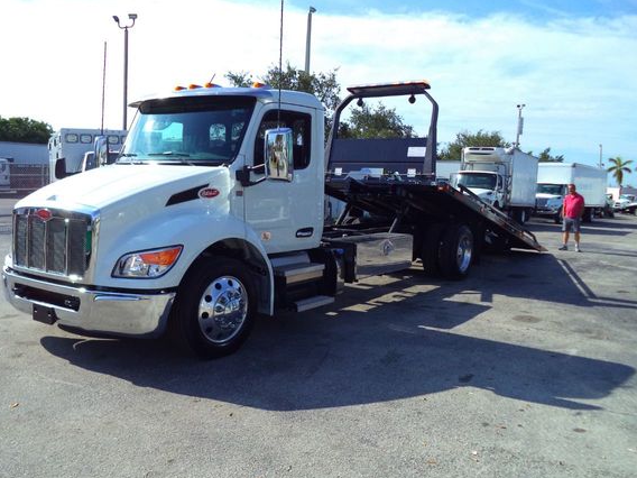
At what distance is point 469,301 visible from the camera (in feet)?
27.2

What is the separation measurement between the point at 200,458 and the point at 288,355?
207cm

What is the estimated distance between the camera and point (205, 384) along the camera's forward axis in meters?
4.75

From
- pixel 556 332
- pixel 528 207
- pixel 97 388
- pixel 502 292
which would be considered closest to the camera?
pixel 97 388

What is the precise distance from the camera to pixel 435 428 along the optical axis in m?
4.03

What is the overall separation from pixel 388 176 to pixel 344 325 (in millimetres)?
3635

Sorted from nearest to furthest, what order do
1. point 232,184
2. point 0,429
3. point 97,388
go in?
point 0,429
point 97,388
point 232,184

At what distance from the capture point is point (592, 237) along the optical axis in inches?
828

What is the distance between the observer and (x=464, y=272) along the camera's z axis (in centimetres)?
1018

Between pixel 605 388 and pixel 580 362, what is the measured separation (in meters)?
0.70

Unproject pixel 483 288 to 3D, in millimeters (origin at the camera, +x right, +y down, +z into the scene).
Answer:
(2755, 830, 9319)

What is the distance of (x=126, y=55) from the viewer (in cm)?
1496

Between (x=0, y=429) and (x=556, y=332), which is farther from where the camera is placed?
(x=556, y=332)

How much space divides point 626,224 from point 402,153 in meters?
26.1

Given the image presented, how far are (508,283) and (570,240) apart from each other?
32.5 feet

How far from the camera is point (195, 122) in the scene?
5878 mm

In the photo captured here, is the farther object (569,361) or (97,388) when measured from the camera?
(569,361)

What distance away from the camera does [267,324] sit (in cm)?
667

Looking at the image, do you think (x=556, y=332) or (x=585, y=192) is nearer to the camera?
(x=556, y=332)

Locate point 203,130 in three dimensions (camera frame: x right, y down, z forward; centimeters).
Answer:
(-119, -112, 583)

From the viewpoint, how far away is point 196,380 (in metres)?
4.82

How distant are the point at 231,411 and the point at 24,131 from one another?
2495 inches

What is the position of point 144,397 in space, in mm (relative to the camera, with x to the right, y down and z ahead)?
(-1367, 1244, 4473)
